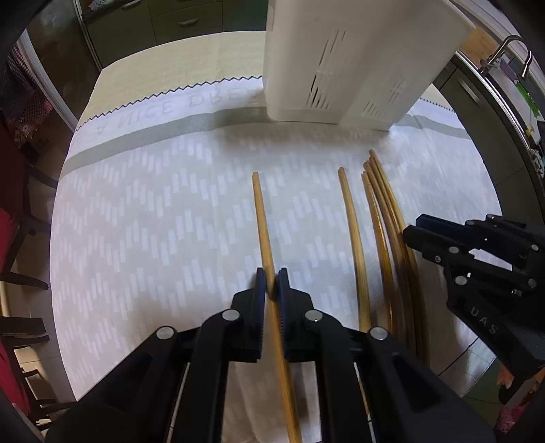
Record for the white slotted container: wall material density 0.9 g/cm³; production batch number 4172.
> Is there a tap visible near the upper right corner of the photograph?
Yes, there is
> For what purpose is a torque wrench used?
A torque wrench is used to tighten a fastener to a specified torque.
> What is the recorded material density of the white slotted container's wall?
0.9 g/cm³
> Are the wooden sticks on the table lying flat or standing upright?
Lying flat
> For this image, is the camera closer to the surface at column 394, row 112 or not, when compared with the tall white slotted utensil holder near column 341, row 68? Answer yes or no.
no
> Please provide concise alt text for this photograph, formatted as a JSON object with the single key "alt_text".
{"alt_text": "A black gripper over a round table with wooden sticks laid on a pale patterned cloth"}
